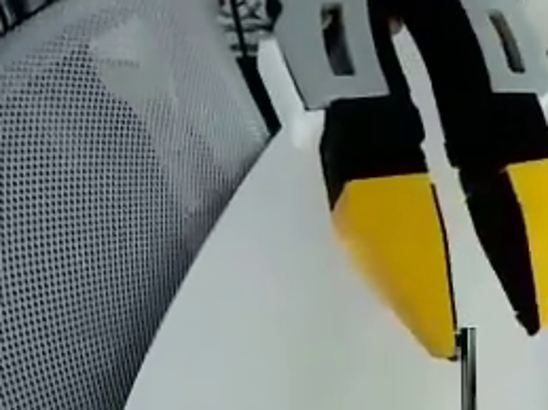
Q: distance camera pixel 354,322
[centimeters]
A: 22.4
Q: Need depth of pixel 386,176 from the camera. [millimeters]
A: 103
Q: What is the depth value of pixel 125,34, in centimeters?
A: 26.4
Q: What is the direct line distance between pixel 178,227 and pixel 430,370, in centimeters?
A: 18.3
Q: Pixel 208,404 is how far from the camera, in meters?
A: 0.203
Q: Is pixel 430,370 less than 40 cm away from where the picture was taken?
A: Yes.
